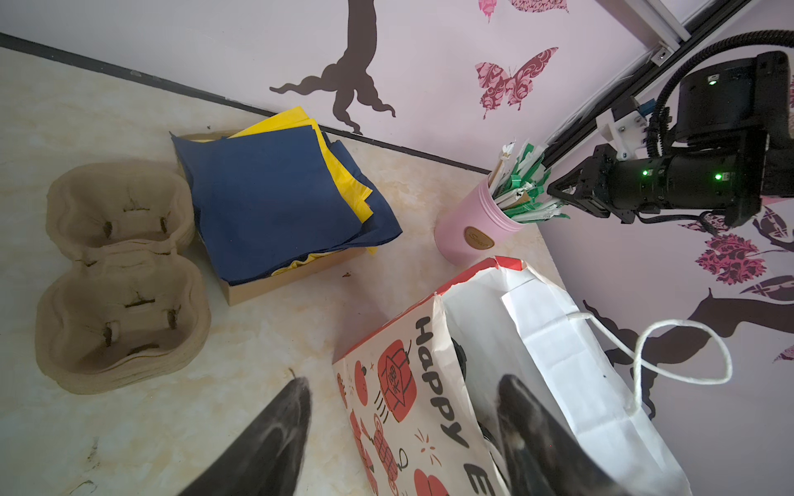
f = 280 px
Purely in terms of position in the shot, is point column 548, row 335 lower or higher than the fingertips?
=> higher
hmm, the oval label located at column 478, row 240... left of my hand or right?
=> right
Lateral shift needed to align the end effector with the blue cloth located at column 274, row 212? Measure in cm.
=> left: 16.8 cm
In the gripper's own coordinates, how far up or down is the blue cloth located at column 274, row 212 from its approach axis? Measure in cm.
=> down: 5.4 cm
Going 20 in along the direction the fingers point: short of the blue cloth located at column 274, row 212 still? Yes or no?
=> no
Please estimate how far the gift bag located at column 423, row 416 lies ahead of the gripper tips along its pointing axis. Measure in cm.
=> 4.7 cm
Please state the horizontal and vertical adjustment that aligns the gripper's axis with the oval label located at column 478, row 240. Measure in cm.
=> right: 14.0 cm and down: 13.7 cm
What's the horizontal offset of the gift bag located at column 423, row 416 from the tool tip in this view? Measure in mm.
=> right: 15 mm
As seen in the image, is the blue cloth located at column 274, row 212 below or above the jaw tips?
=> above
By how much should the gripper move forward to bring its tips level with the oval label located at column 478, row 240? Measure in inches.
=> 14.6 in
